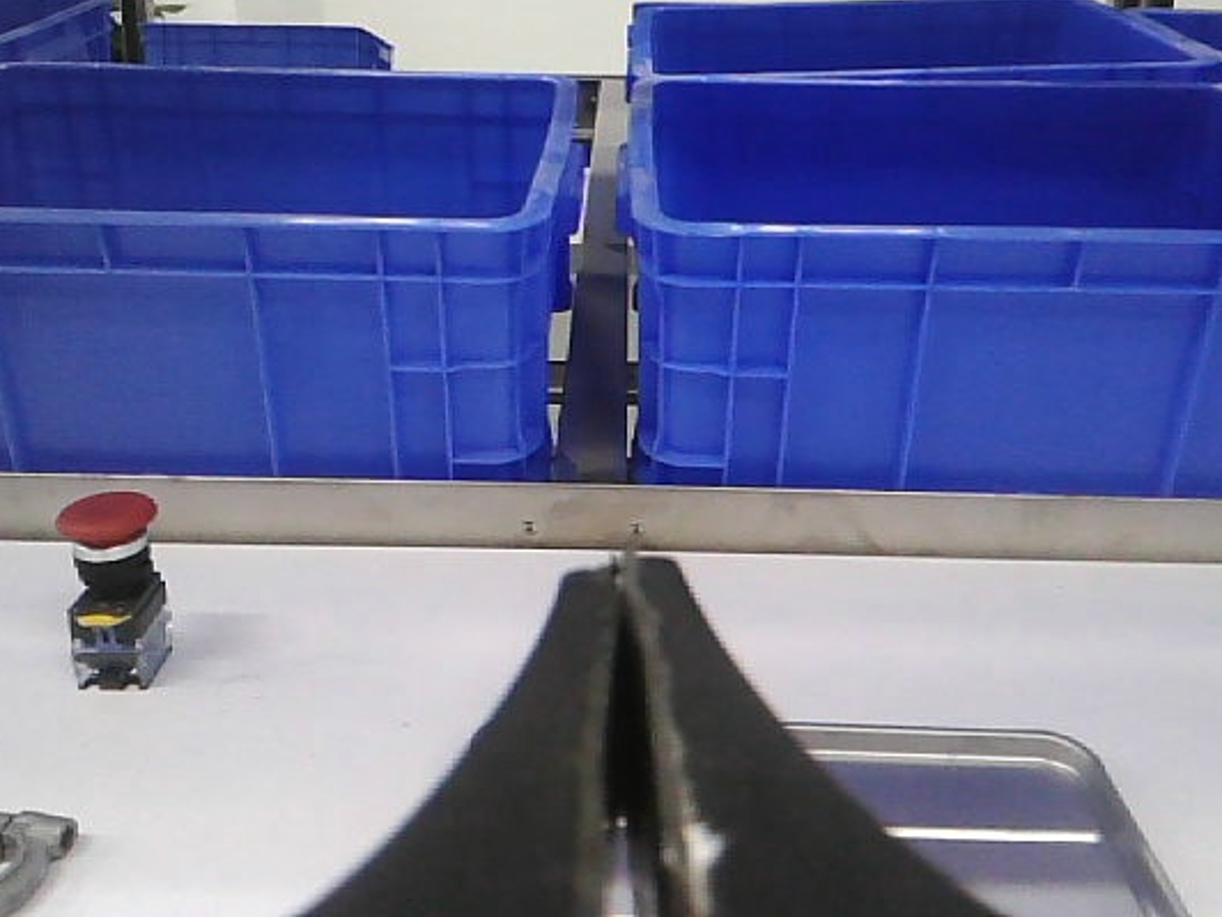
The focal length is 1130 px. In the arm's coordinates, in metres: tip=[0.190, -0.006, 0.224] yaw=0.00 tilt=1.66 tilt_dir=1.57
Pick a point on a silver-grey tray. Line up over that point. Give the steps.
Silver-grey tray: at (1025, 819)
Going straight down, the gripper lands: below the image
Offset right in the image ≈ 0.138 m
Offset up in the image ≈ 0.238 m
Image right, in the arm's axes = (cos(yaw), sin(yaw)) = (cos(0.00), sin(0.00)) = (1.000, 0.000)
Image up, in the arm's axes = (-sin(yaw), cos(yaw)) = (0.000, 1.000)
Move = offset right × image right + offset up × image up = 0.138 × (1.000, 0.000) + 0.238 × (0.000, 1.000) = (0.138, 0.238) m
Target = tip + move = (0.190, -0.006) + (0.138, 0.238) = (0.328, 0.232) m
Length of the move = √(0.138² + 0.238²) = 0.275 m
Already lined up (within 0.02 m)? 0.275 ≥ 0.02, so no
